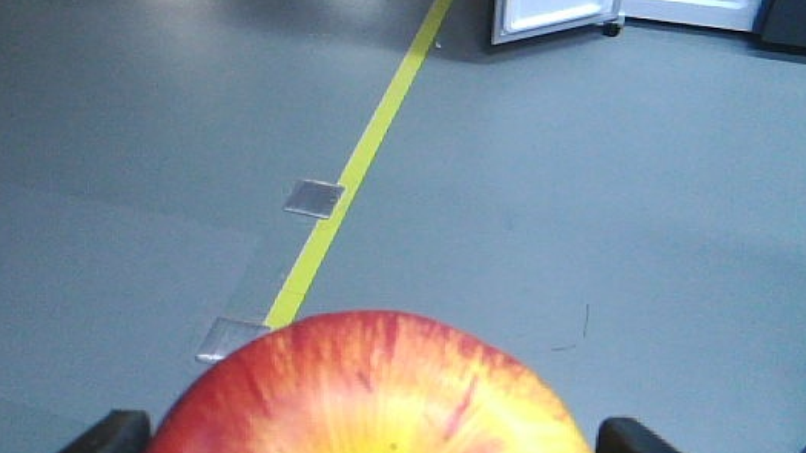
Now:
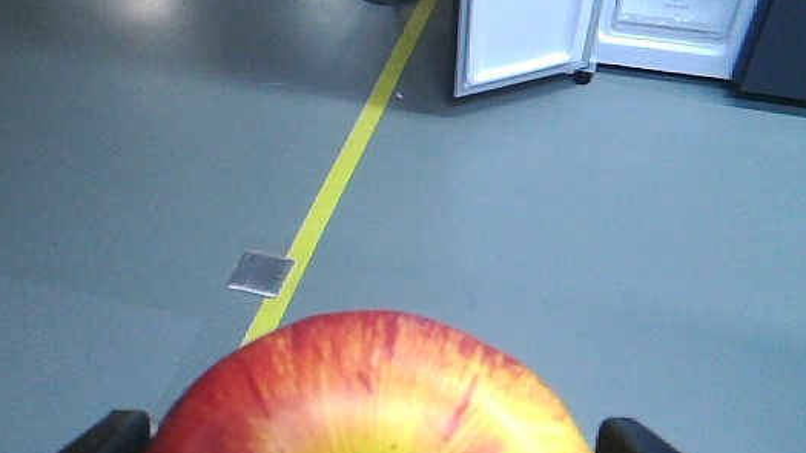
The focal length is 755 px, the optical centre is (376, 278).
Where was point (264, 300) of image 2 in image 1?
[318, 220]
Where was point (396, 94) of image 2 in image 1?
[435, 44]
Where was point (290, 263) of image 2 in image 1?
[341, 189]
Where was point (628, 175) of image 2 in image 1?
[655, 116]
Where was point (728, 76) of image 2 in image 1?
[749, 28]
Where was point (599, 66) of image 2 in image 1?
[628, 19]
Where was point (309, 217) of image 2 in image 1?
[356, 150]
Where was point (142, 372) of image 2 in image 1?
[208, 279]
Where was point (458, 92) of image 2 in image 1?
[495, 40]
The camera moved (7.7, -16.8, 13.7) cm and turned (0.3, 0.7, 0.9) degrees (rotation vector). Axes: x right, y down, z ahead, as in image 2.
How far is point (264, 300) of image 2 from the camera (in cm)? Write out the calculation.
In image 1: (318, 220)
Lens distortion: small
Corrected for the turn = (318, 220) rotated by (-0.3, -0.7, -0.9) degrees = (308, 225)
Disparity in y = 225 − 300 = -75 px
Pixels from centre = 225 − 278 = -53 px
Depth = (focal length × move down − pixels from centre × move ahead) ÷ disparity = (755 × (-16.8) − (-53) × 13.7) ÷ (-75) = (-12684 − (-726.1)) ÷ (-75) = -11957.9 ÷ (-75) = 159.4 cm
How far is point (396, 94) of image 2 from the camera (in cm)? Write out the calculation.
In image 1: (435, 44)
Lens distortion: small
Corrected for the turn = (435, 44) rotated by (-0.3, -0.7, -0.9) degrees = (422, 48)
Disparity in y = 48 − 94 = -46 px
Pixels from centre = 48 − 278 = -230 px
Depth = (focal length × move down − pixels from centre × move ahead) ÷ disparity = (755 × (-16.8) − (-230) × 13.7) ÷ (-46) = (-12684 − (-3151)) ÷ (-46) = -9533 ÷ (-46) = 207.2 cm
